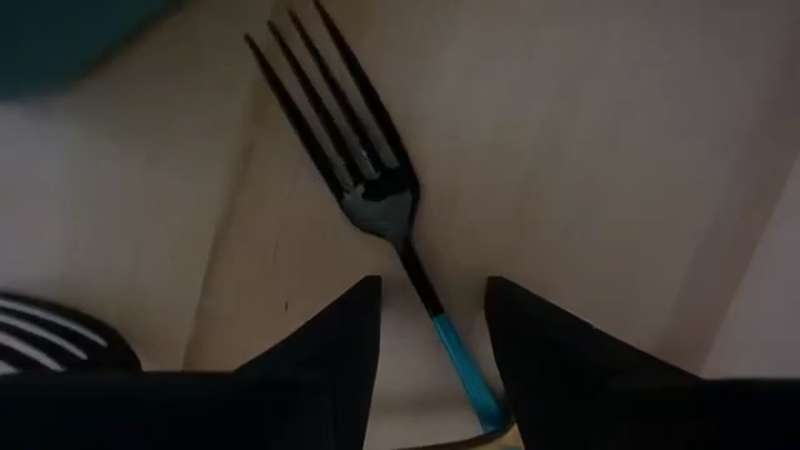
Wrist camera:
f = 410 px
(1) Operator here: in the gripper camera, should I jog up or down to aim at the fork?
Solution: Up
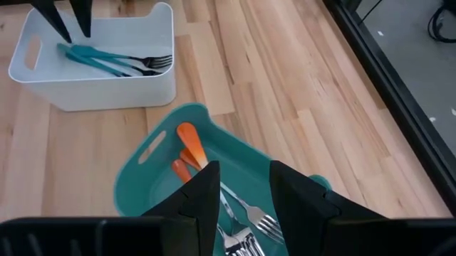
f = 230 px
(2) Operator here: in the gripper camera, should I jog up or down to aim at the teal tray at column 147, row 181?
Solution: Down
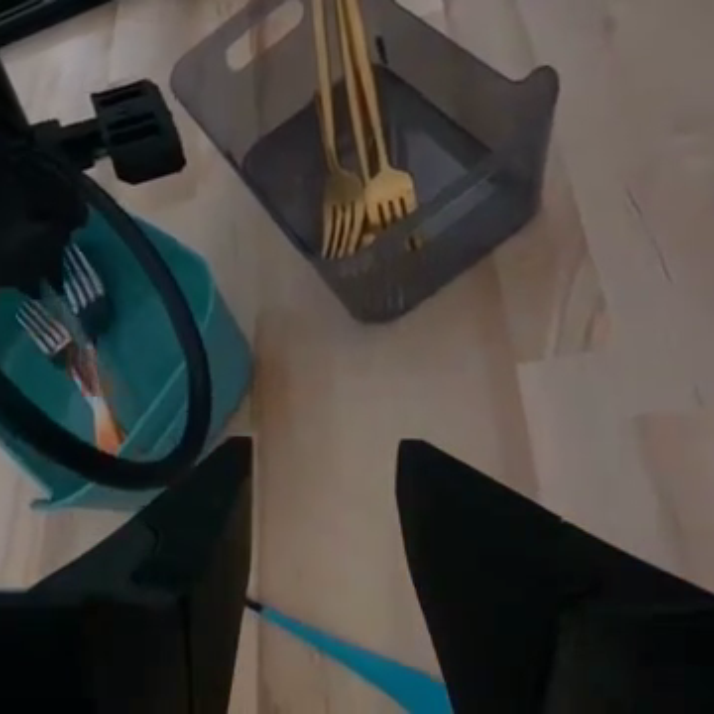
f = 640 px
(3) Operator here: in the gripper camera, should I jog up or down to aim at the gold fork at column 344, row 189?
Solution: Up
